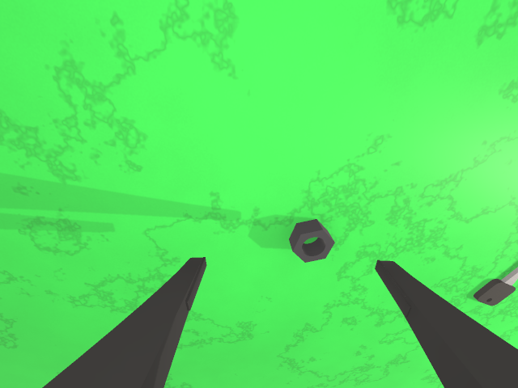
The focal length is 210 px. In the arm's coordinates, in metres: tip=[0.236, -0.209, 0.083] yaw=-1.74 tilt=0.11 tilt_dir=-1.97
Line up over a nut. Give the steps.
Nut: pixel (313, 247)
Where the gripper would land: (280, 230)
Offset right in the image ~ 0.018 m
Offset up in the image ~ -0.009 m
Image right, in the arm's axes = (cos(yaw), sin(yaw)) = (cos(-1.74), sin(-1.74)) = (-0.168, -0.986)
Image up, in the arm's axes = (-sin(yaw), cos(yaw)) = (0.986, -0.168)
Move = offset right * image right + offset up * image up = 0.018 * (-0.168, -0.986) + (-0.009) * (0.986, -0.168) = (-0.012, -0.016) m
Target = tip + move = (0.236, -0.209) + (-0.012, -0.016) = (0.224, -0.225) m
Length of the move = sqrt((-0.012)**2 + (-0.016)**2) = 0.02000 m
Lined up already (within 0.02 m)? 0.02000 >= 0.02, so no
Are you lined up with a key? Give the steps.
Key: pixel (497, 289)
Where the gripper would land: (280, 230)
Offset right in the image ~ 0.153 m
Offset up in the image ~ -0.057 m
Image right, in the arm's axes = (cos(yaw), sin(yaw)) = (cos(-1.74), sin(-1.74)) = (-0.168, -0.986)
Image up, in the arm's axes = (-sin(yaw), cos(yaw)) = (0.986, -0.168)
Move = offset right * image right + offset up * image up = 0.153 * (-0.168, -0.986) + (-0.057) * (0.986, -0.168) = (-0.082, -0.141) m
Target = tip + move = (0.236, -0.209) + (-0.082, -0.141) = (0.154, -0.350) m
Length of the move = sqrt((-0.082)**2 + (-0.141)**2) = 0.163 m
Lined up (within 0.02 m)? 0.163 >= 0.02, so no
